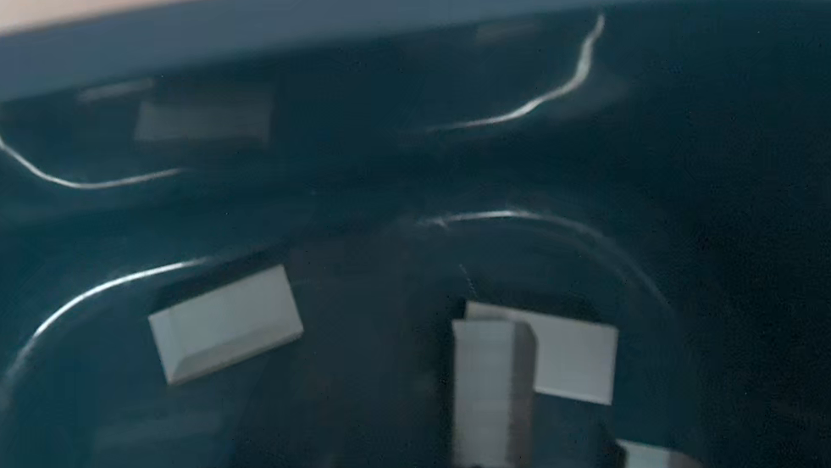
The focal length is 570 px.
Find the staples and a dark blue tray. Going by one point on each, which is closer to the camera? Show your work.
Staples: pixel (227, 321), depth ≈ 10.2 cm
Dark blue tray: pixel (324, 20), depth ≈ 4.5 cm
Comparison: 4.5 < 10.2
Closer to the camera: dark blue tray
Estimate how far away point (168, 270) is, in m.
0.103
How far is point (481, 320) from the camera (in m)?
0.096
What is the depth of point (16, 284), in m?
0.095
